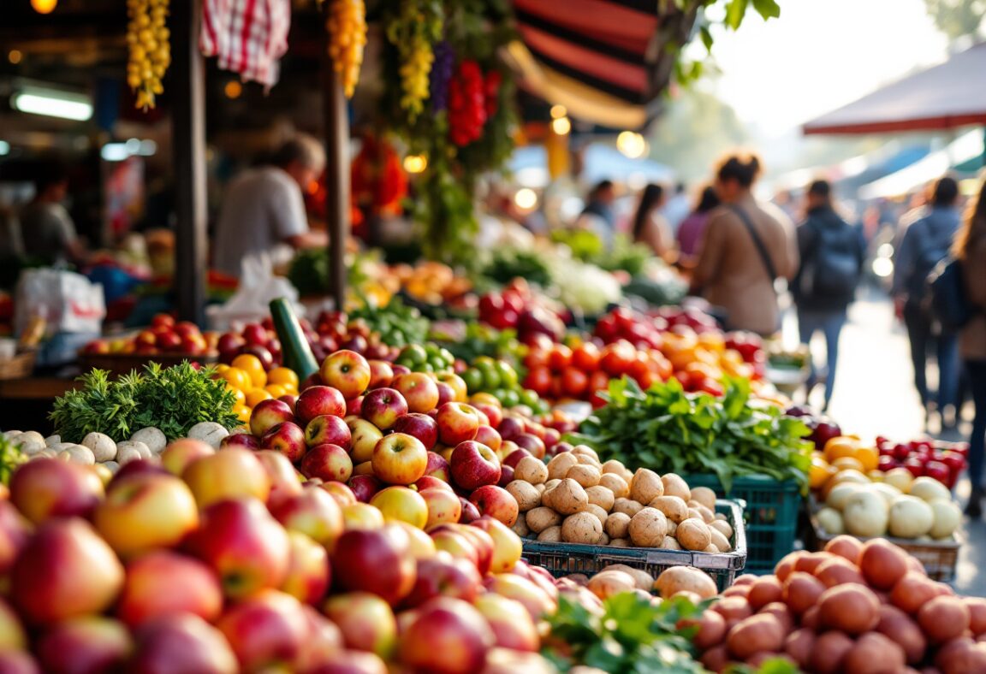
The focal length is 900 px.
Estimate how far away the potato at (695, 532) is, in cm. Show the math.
Edge pixels: (675, 534), (711, 534)
Real size ≈ 11.4 cm
Size in the image = 711 − 675 = 36 px
Depth = focal length × real size / size in the image = 900 × 11.4 / 36 = 285.0 cm
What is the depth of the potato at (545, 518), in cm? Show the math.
Edge pixels: (527, 527), (558, 514)
Real size ≈ 11.2 cm
Size in the image = √((558 − 527)² + (527 − 514)²) = 34 px
Depth = focal length × real size / size in the image = 900 × 11.2 / 34 = 296.5 cm
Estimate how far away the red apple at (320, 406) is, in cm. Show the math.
Edge pixels: (295, 405), (346, 405)
Real size ≈ 17.0 cm
Size in the image = 346 − 295 = 51 px
Depth = focal length × real size / size in the image = 900 × 17.0 / 51 = 300.0 cm
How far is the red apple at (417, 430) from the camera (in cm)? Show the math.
Edge pixels: (398, 418), (437, 440)
Real size ≈ 14.8 cm
Size in the image = √((437 − 398)² + (440 − 418)²) = 45 px
Depth = focal length × real size / size in the image = 900 × 14.8 / 45 = 296.0 cm
